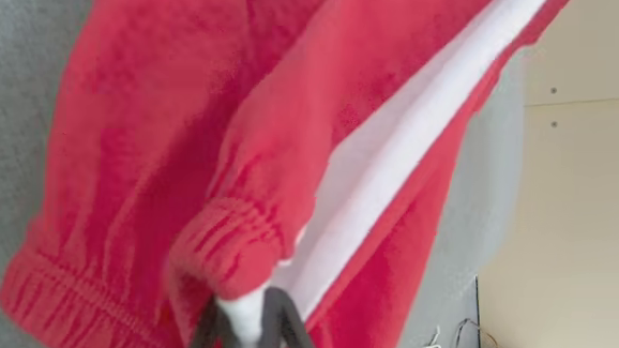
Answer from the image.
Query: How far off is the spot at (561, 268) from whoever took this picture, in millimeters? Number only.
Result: 1468
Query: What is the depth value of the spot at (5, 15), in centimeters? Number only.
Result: 14.0
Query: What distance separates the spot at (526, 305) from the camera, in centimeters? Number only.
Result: 155.6
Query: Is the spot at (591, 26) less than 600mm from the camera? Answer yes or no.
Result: No.
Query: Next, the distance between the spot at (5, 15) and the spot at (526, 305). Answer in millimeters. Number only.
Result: 1632
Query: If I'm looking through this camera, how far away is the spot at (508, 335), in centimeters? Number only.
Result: 162.0
